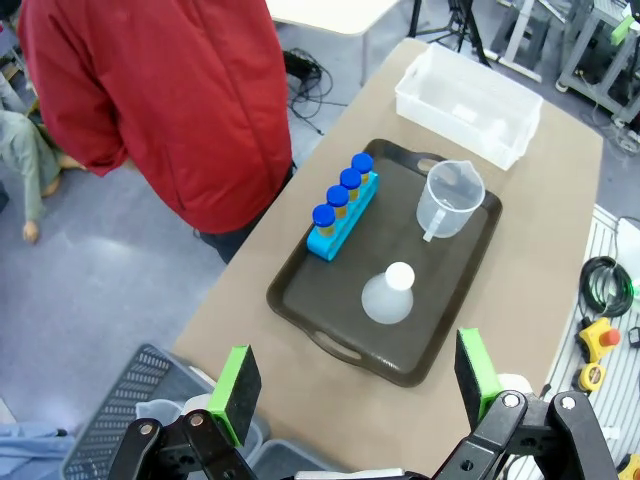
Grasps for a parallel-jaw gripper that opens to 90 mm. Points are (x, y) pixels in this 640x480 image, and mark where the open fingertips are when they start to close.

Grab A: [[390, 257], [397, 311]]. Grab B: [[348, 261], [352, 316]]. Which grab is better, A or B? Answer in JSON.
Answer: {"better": "A", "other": "misses"}

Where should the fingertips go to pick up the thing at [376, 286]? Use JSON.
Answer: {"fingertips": [[364, 282], [424, 295]]}

